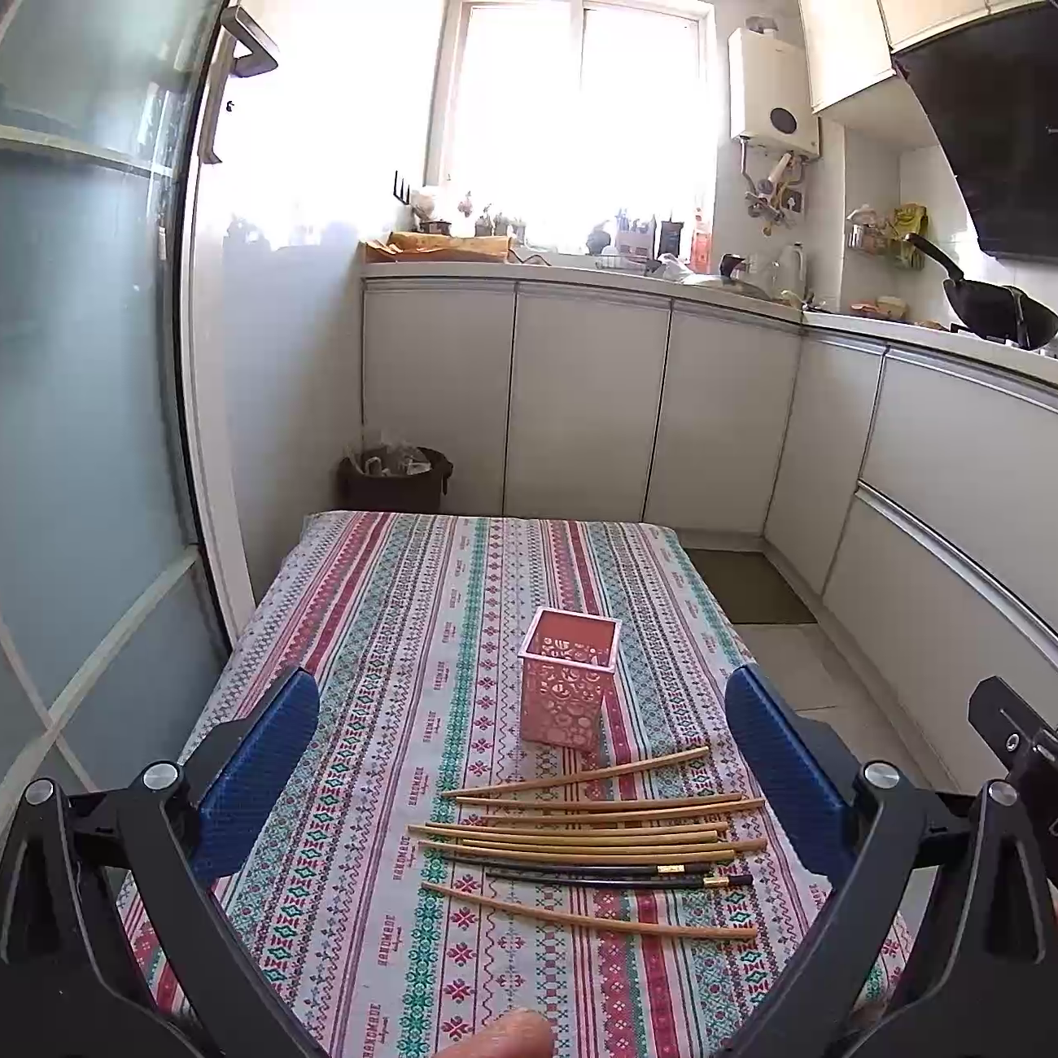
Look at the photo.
Could you tell me whether the pink basket would fit into a gap 5 inches wide? (yes/no)

Yes.

Pick the nearer of the pink basket and the patterned cloth.

The pink basket.

What length does the pink basket have?

5 inches.

Where along the depth axis is the wooden chopstick at [689, 754], counting from the camera?

16 inches.

